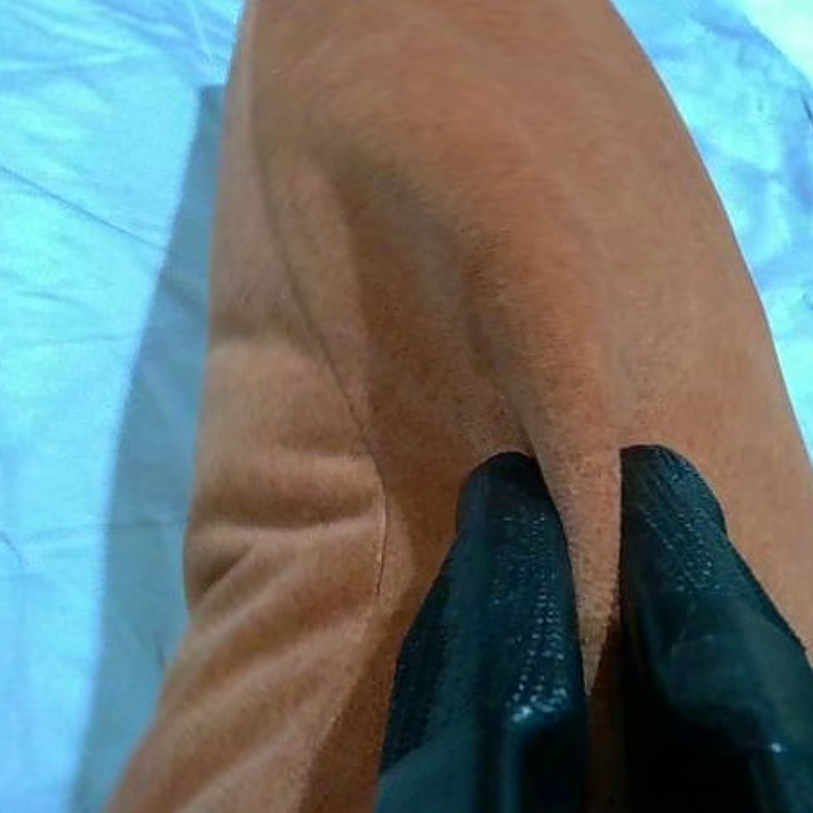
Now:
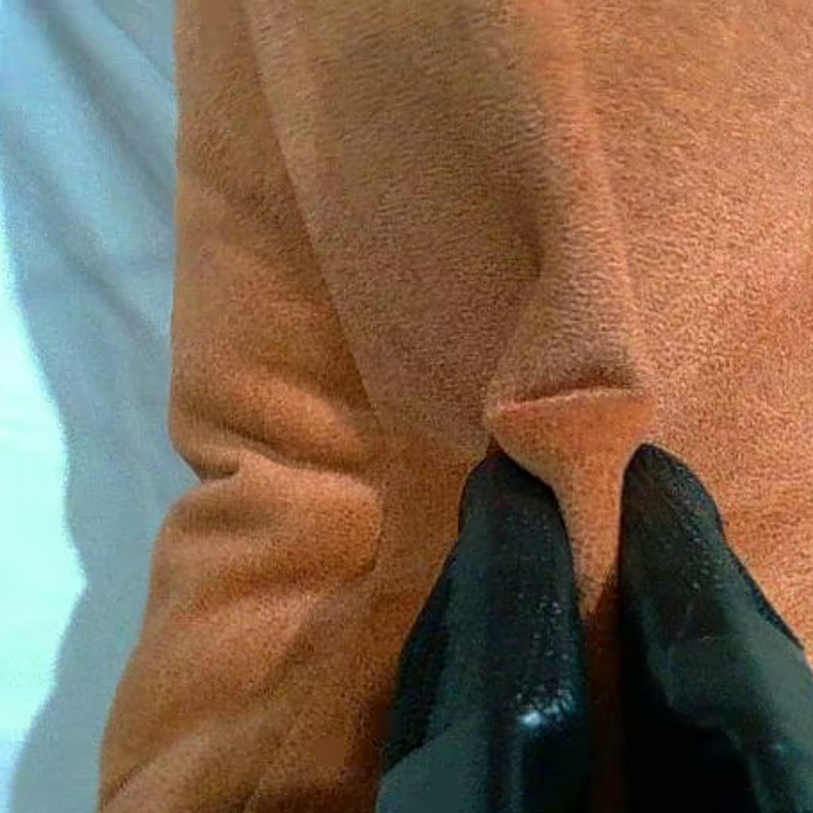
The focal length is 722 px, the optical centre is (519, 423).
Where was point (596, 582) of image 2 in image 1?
moved
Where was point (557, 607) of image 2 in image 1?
on the gripper
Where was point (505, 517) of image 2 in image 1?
on the gripper
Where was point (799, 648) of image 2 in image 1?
on the gripper
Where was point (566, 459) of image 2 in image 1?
moved
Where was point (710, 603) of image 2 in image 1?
on the gripper
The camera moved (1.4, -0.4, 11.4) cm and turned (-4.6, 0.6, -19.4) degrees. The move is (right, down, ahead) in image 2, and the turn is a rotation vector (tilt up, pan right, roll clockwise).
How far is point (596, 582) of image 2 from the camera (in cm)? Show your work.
In image 1: it moved, so can't triangulate
Depth by eye ≈ 7.2 cm
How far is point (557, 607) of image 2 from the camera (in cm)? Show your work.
In image 1: it moves with the camera, so can't triangulate
Depth by eye ≈ 6.4 cm
